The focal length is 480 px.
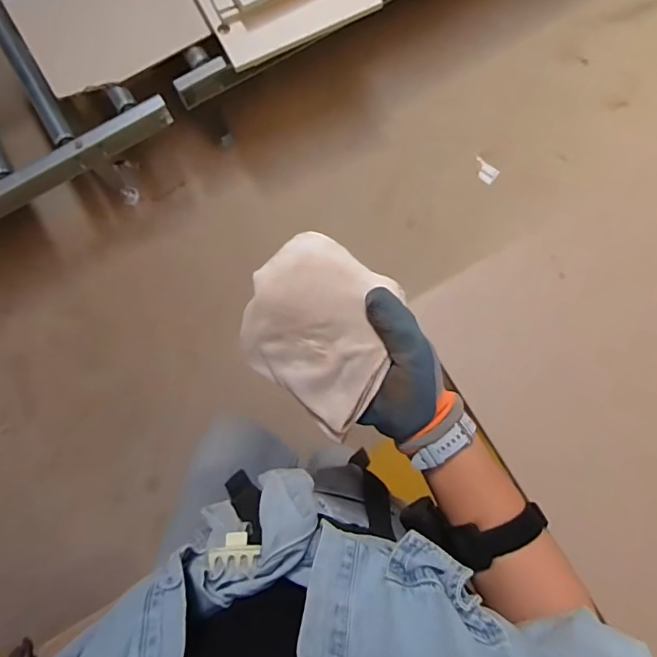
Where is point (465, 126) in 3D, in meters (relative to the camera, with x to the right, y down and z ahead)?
(0.486, -0.714, 1.692)

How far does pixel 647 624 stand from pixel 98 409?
5.013 ft

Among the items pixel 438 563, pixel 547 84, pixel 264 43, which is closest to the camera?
pixel 438 563

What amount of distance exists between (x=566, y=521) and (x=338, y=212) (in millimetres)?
1228

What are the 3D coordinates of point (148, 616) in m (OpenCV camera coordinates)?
(-0.103, 0.164, 0.273)

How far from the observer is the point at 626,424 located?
1.939 feet

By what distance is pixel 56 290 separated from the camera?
153.9cm

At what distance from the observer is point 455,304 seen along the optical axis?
0.631 meters

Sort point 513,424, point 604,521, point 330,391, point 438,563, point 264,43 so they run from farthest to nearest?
point 264,43
point 513,424
point 604,521
point 330,391
point 438,563

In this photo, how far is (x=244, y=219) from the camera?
163.9 cm

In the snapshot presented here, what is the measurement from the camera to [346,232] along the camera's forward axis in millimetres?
1553

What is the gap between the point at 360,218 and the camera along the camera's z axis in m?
1.608

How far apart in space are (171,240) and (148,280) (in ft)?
0.518

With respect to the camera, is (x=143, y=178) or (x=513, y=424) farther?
(x=143, y=178)

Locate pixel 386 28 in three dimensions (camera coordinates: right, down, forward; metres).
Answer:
(0.219, -1.127, 1.797)

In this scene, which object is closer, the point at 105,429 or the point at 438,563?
the point at 438,563

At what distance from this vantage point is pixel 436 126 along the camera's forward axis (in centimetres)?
171.6

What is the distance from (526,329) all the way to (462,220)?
93.0cm

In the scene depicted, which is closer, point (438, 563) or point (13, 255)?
point (438, 563)

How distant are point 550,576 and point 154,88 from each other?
1463 mm

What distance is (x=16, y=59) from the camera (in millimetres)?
1360

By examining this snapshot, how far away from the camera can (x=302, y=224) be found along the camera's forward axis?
1594 mm

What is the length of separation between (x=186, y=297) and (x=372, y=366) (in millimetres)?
1392
